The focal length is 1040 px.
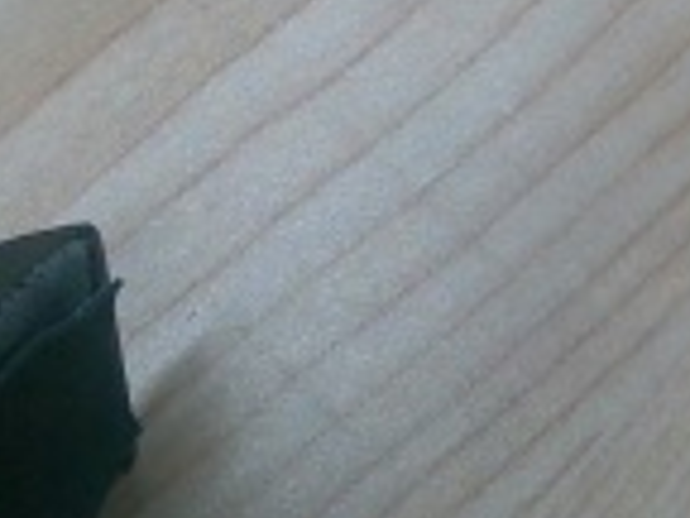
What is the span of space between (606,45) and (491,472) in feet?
0.157

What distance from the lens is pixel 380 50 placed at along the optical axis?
0.378ft

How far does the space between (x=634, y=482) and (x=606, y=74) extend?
44mm

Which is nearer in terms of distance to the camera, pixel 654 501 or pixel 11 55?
pixel 654 501

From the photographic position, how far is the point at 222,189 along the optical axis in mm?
112

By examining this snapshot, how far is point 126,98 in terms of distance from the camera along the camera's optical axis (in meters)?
0.118

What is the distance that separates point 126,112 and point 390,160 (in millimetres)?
29

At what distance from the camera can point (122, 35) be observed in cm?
12.2

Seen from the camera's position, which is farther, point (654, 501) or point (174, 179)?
point (174, 179)

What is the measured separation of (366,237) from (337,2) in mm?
29

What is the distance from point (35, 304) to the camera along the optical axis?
0.264 ft

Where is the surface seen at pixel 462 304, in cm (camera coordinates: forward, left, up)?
(10.2, -1.2, -0.4)

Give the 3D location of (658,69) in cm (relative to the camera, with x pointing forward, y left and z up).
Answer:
(10.8, -3.4, 2.0)

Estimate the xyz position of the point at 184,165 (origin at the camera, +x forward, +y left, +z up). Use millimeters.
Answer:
(114, 16, 10)

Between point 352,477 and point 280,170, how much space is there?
3.3 cm

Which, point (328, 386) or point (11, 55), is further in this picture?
point (11, 55)

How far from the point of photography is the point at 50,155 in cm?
11.7

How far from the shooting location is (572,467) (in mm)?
93

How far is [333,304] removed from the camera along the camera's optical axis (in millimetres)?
104

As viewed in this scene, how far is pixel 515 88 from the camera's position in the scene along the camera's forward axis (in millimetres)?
110
